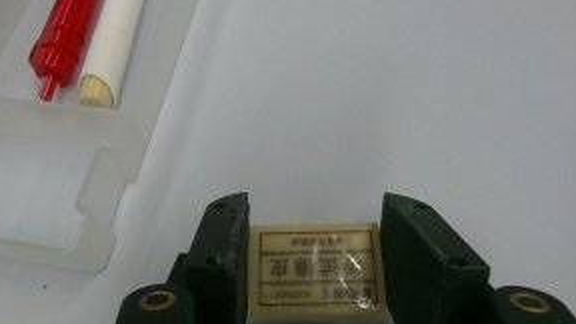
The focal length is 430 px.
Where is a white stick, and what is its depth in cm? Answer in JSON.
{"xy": [115, 29], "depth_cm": 14.5}
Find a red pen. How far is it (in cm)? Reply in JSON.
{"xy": [69, 29], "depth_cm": 14.9}
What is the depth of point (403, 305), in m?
0.09
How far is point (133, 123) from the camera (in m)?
0.13
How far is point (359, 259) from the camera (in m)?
0.09
